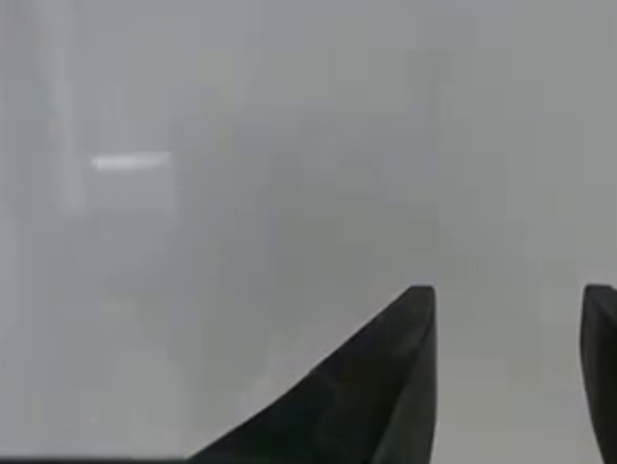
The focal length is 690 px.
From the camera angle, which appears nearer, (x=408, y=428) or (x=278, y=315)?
(x=408, y=428)

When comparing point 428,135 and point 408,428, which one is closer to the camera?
point 408,428

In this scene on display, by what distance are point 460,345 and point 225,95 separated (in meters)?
0.09

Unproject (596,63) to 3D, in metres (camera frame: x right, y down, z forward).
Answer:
(0.084, -0.049, 0.189)

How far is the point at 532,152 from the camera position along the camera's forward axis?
0.620 feet

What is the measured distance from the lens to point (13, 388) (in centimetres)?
18.1

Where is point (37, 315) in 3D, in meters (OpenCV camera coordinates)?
(-0.063, 0.019, 0.181)

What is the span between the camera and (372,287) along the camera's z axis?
0.19 m

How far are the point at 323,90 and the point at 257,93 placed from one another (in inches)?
0.66

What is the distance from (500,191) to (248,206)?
0.07 m

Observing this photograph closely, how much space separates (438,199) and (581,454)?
0.09m

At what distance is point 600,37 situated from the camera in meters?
0.19

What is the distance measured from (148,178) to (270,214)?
0.101 ft

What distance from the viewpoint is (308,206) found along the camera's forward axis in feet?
0.61

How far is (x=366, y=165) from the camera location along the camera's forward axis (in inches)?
7.30

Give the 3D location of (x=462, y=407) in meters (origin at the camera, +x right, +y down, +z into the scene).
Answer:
(0.043, 0.049, 0.192)

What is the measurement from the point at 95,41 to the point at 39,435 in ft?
0.31

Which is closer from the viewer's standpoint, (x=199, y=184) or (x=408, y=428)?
(x=408, y=428)

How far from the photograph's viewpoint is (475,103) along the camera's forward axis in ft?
0.61

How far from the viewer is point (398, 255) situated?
18.8cm

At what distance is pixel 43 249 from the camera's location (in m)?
0.18
